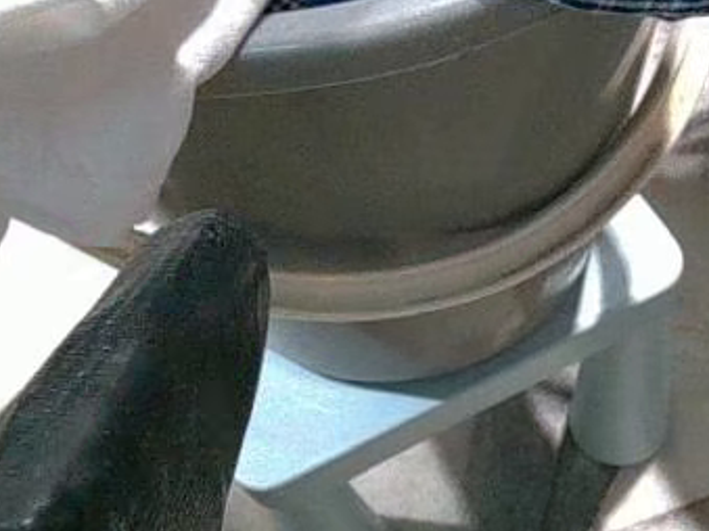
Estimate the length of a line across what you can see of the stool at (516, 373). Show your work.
Real size ~ 26.7 cm
Endpoints: (273, 509), (675, 285)
Size in the image = sqrt((675 - 273)**2 + (509 - 285)**2) = 460 px
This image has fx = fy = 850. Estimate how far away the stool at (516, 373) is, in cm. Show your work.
Distance from the camera = focal length * real size / size in the image = 850 * 26.7 / 460 = 49.3 cm
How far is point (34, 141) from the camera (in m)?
0.178
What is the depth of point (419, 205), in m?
0.277
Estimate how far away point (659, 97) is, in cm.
34.9
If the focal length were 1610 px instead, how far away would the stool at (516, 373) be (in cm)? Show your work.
Distance from the camera = focal length * real size / size in the image = 1610 * 26.7 / 460 = 93.5 cm
